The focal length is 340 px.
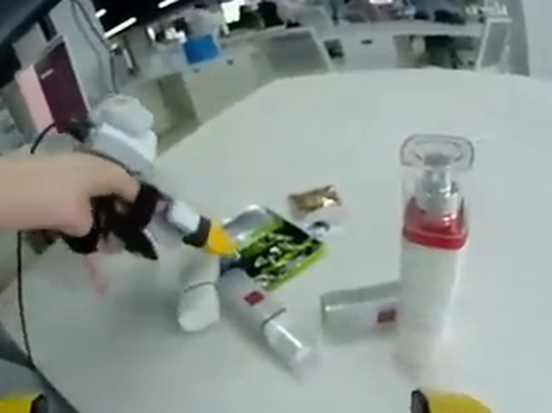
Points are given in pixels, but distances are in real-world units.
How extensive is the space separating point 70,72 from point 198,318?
23.62 inches

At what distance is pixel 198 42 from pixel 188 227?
120.32 inches

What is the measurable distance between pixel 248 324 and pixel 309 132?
0.467 meters

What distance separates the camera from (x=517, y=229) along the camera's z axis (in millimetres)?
316

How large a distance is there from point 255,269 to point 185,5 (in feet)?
17.668

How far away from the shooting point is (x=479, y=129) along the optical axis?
54.0 cm

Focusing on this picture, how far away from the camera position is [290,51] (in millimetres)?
1988

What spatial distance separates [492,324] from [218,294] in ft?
0.870

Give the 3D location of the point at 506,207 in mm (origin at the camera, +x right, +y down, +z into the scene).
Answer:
(290, -9, 351)

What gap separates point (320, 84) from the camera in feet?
3.386

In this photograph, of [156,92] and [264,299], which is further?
[156,92]

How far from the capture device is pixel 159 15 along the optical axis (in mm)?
4439

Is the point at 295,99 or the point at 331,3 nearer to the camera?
the point at 295,99

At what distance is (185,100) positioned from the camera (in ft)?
11.151

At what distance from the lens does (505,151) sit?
0.460 meters

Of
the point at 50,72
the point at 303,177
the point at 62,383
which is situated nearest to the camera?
the point at 62,383

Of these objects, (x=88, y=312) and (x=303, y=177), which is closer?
(x=88, y=312)

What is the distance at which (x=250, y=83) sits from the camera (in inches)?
105.65

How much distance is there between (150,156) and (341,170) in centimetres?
30.5

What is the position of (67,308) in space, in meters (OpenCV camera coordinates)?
(-0.284, 0.136, 0.382)

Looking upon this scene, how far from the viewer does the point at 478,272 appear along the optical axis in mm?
285

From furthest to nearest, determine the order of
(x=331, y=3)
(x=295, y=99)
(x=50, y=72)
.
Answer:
(x=331, y=3), (x=295, y=99), (x=50, y=72)

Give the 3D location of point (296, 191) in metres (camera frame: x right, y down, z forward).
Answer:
(0.030, -0.022, 0.491)
